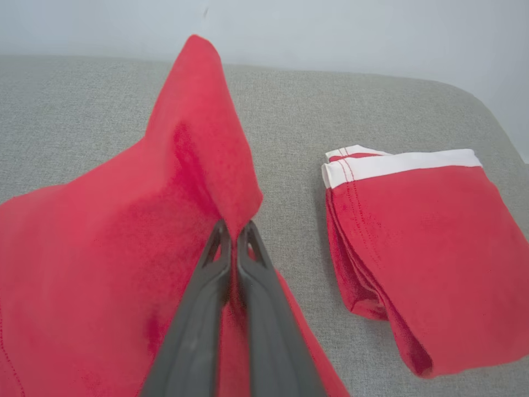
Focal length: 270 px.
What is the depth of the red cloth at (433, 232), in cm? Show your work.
Physical span ≈ 15.5 cm
Edge pixels: (418, 153), (461, 370)
Span in pixels = √((461 - 418)² + (370 - 153)²) = 221 px
Depth = focal length · physical span / span in pixels = 270 · 15.5 / 221 = 18.9 cm
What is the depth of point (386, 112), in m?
0.334
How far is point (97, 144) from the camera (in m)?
0.262
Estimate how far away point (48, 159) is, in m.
0.249
